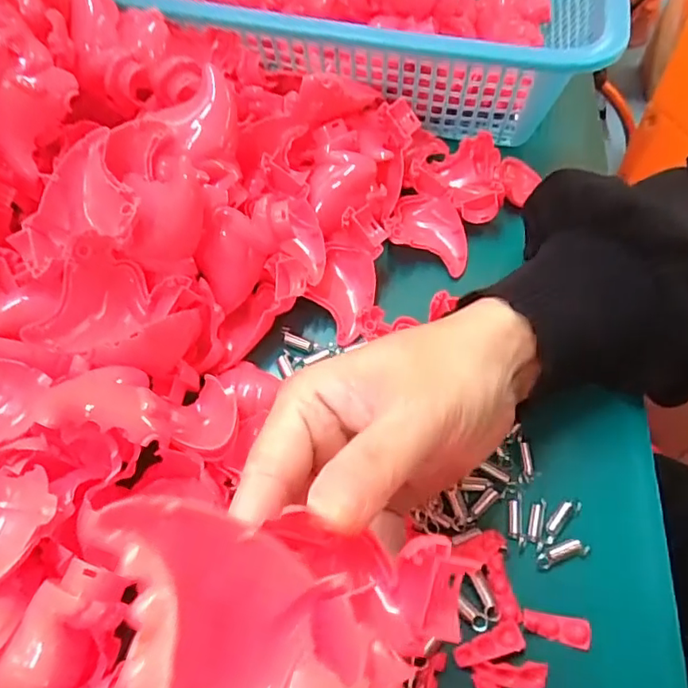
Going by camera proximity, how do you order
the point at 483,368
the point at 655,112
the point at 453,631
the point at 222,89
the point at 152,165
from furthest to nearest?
the point at 655,112, the point at 222,89, the point at 152,165, the point at 483,368, the point at 453,631

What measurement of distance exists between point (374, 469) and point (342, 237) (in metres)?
0.21

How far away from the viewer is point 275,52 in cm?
38.2

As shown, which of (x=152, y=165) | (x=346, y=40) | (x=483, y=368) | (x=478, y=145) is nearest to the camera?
(x=483, y=368)

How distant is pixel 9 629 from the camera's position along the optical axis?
193 mm

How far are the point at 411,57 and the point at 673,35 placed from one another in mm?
1295

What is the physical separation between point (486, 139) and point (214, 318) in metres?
0.22

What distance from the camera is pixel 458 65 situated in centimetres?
35.1

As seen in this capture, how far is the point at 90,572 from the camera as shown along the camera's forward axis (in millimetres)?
207

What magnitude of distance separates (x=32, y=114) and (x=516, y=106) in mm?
294

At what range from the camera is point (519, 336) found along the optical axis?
223 millimetres

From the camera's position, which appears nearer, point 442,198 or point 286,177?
point 286,177

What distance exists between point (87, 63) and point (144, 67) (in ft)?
0.10

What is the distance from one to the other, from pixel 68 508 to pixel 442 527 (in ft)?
0.54

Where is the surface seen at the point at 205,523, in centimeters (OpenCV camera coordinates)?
(-3.2, 4.1, 12.7)

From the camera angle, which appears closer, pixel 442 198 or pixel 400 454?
pixel 400 454

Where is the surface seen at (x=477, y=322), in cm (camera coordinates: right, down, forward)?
(5.4, -0.9, 22.3)

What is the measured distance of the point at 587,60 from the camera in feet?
1.07

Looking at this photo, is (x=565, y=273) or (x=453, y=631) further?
(x=565, y=273)

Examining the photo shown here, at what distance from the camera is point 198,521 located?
12.6 cm

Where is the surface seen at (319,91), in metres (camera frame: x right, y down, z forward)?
(-0.014, -0.144, 0.318)

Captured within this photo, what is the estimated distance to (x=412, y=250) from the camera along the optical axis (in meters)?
0.35

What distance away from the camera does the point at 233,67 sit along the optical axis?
36.2 cm
